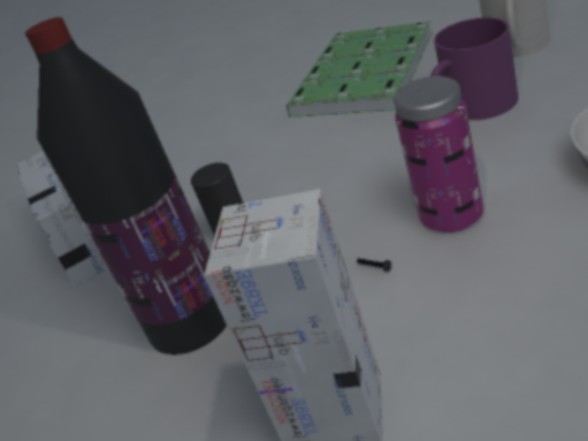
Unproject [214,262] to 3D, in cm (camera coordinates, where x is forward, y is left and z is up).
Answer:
(41.1, 4.9, -2.5)

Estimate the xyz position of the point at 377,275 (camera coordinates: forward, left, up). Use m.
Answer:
(0.636, -0.077, -0.050)

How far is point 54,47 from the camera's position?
478 millimetres

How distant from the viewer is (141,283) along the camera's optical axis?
57.5 centimetres

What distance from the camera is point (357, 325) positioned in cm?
48.5

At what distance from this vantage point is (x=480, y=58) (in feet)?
2.445

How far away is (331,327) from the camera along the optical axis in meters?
0.423

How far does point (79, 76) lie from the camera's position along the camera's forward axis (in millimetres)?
488

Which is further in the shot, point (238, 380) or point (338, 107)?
point (338, 107)

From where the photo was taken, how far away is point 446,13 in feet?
3.504

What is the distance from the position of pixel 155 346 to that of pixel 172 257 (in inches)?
4.30

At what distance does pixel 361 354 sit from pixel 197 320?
0.188 meters

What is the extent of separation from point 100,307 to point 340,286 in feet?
1.180

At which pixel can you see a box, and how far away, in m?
(58, 220), 0.714 m

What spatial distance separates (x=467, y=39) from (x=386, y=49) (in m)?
0.181

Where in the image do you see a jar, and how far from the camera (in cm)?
(438, 154), 59.4 cm

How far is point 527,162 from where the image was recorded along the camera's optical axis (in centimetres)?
70.5
